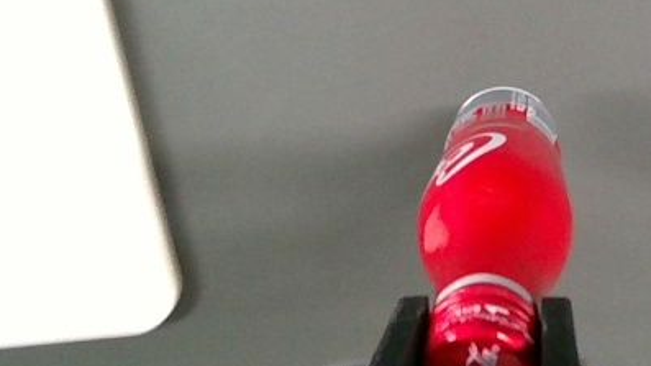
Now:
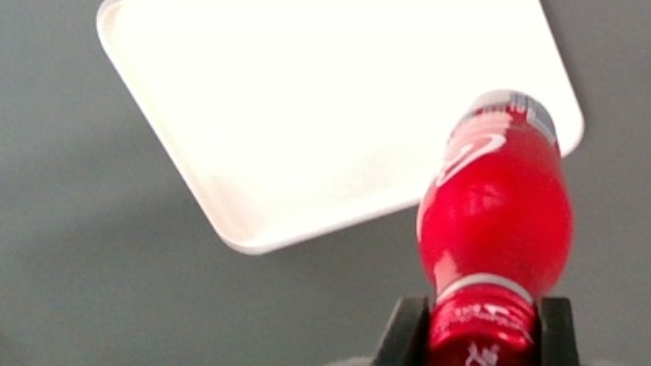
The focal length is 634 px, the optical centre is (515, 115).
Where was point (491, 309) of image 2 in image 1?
moved
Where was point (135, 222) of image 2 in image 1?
out of view
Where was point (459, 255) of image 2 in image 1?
moved
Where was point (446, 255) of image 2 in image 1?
moved
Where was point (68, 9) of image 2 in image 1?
out of view
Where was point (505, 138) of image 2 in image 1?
moved
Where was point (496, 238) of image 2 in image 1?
moved
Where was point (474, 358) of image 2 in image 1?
moved
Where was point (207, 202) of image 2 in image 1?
out of view
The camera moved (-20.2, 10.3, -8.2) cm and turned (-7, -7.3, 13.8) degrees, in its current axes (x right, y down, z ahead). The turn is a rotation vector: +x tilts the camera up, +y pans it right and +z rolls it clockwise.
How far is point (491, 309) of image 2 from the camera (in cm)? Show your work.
In image 1: it moved, so can't triangulate
Depth by eye ≈ 14.6 cm
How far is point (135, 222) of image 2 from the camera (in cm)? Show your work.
In image 1: out of view, so can't triangulate
Depth by eye ≈ 61.0 cm
